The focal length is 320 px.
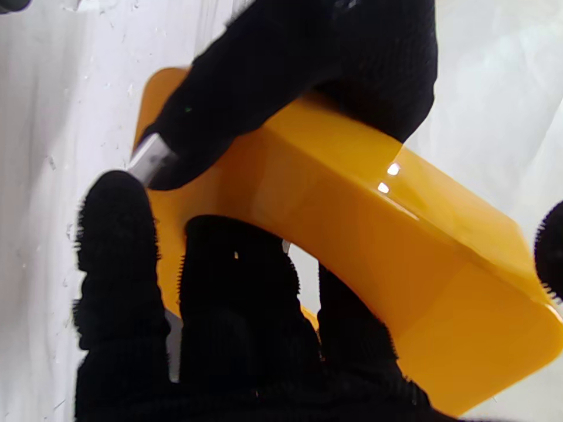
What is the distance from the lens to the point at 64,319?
0.285 meters

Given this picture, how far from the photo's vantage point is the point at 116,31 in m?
0.271

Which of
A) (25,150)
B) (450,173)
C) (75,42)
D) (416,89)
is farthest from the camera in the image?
(450,173)

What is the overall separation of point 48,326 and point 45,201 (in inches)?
4.31

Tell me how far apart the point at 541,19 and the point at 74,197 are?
927 mm

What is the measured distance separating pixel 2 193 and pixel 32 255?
5.7 centimetres

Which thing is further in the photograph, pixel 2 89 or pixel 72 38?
pixel 72 38

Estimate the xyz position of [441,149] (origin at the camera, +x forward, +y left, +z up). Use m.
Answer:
(0.590, -0.296, 0.113)

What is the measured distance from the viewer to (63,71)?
0.225 metres

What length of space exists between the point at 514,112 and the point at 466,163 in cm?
15.6

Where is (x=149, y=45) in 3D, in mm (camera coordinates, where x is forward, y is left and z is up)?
(324, 134, 168)

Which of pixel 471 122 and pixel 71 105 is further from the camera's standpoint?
pixel 471 122

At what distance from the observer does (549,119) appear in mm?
603

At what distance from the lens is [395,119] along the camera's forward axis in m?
0.139

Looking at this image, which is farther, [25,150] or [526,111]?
[526,111]

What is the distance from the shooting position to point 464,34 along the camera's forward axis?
67.8 cm

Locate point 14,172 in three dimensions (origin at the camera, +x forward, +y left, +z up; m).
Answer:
(0.203, 0.170, 0.025)

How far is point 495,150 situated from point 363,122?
576 mm

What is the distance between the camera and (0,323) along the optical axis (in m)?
0.217

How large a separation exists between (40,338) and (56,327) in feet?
0.061

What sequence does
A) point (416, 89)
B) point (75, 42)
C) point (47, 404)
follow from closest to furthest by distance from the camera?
point (416, 89)
point (75, 42)
point (47, 404)

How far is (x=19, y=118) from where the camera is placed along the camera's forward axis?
0.652 feet

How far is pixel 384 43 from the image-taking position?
0.113 m
